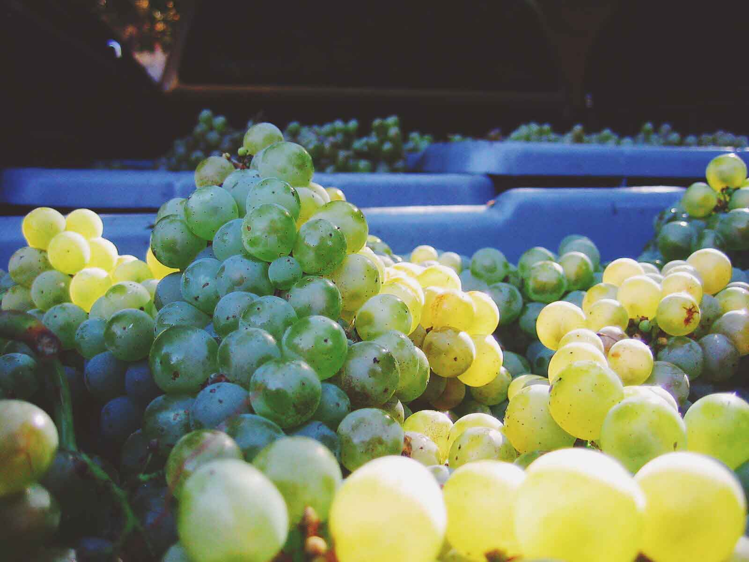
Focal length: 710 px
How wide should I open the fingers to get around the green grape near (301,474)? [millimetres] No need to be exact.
14

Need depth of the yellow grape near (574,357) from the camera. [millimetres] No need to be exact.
173

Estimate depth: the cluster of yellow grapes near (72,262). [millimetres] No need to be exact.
218

